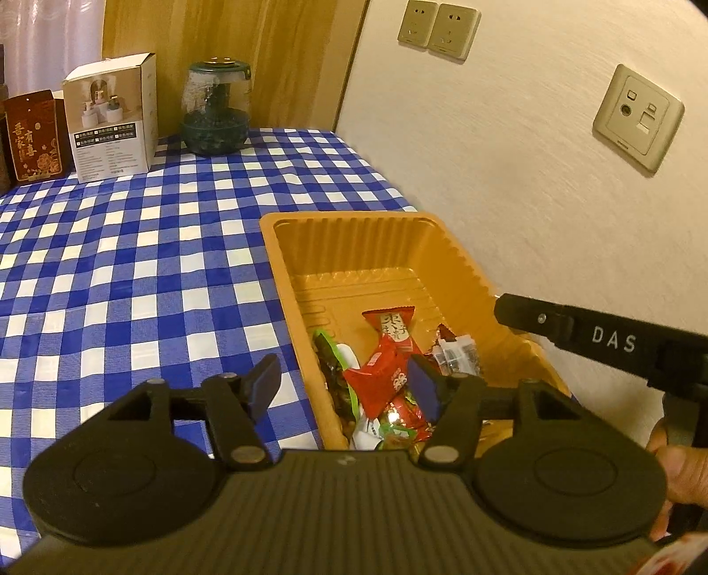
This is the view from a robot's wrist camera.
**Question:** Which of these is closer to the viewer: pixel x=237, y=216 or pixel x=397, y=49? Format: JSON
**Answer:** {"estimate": "pixel x=237, y=216"}

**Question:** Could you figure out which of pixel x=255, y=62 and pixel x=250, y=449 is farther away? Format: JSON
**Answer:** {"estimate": "pixel x=255, y=62"}

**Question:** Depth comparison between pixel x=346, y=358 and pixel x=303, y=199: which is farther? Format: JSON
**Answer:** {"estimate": "pixel x=303, y=199"}

